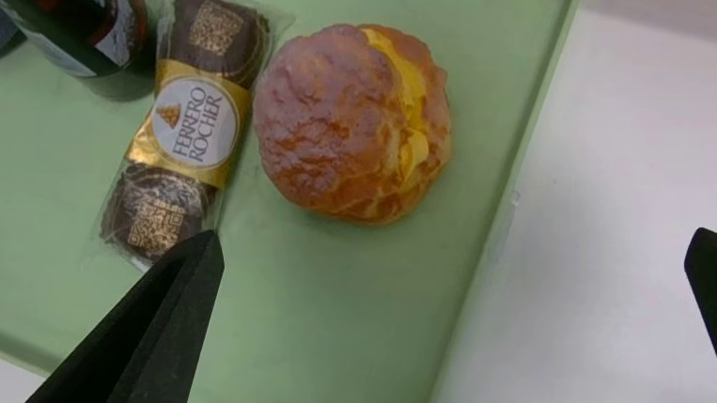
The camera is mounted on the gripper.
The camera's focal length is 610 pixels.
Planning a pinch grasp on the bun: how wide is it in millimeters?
Around 73 mm across.
